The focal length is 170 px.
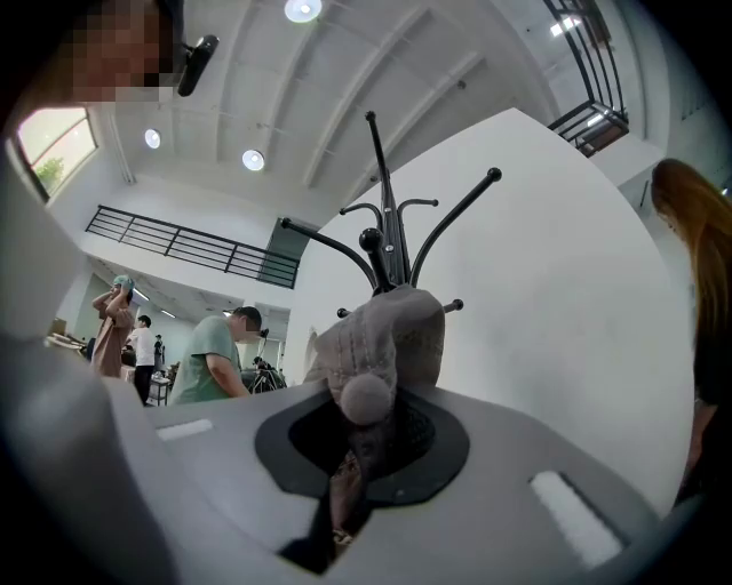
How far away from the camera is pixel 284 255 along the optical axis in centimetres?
429.8

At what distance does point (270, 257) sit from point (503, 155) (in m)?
4.635

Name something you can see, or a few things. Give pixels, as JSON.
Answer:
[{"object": "round pompom", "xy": [366, 400]}]

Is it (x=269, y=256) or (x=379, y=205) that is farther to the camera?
(x=269, y=256)

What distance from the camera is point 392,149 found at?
13.086 ft

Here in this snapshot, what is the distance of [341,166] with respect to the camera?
4.517 m

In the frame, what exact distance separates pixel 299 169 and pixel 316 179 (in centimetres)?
65.2

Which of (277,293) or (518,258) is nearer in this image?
(518,258)

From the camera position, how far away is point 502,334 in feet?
1.007

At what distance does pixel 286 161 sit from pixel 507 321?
603.7cm

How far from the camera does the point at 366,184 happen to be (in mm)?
5039

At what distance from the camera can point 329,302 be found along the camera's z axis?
4.401ft

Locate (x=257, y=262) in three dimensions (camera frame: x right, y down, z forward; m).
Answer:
(-2.674, -0.684, 3.754)

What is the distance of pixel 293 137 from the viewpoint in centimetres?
345.9

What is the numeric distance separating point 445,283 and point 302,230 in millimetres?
402

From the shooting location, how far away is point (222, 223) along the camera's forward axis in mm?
3507

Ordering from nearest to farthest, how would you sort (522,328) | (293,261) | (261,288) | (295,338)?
(522,328) → (295,338) → (261,288) → (293,261)

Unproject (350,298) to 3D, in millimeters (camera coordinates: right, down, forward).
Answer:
(-106, 51, 1041)
